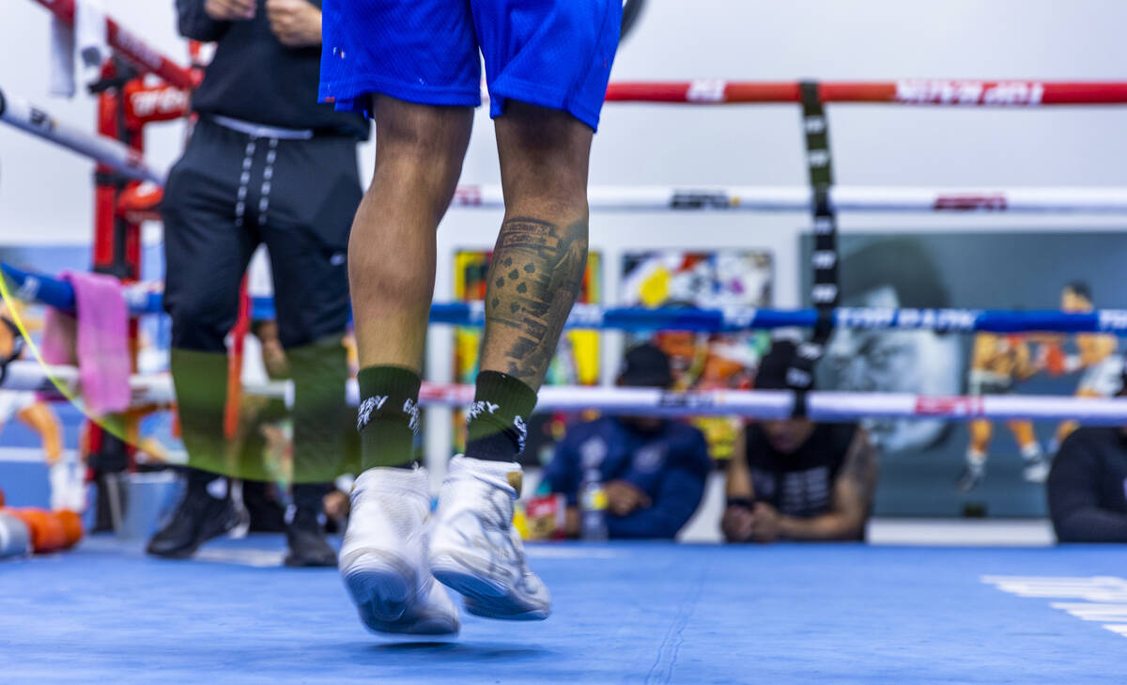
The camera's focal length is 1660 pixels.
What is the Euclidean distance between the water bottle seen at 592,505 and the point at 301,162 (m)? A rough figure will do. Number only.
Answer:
1.7
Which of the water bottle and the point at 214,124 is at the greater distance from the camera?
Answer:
water bottle
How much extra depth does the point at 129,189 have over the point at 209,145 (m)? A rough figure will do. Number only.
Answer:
0.8
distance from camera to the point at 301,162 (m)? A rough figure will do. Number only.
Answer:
3.6
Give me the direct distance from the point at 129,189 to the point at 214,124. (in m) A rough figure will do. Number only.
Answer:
0.8
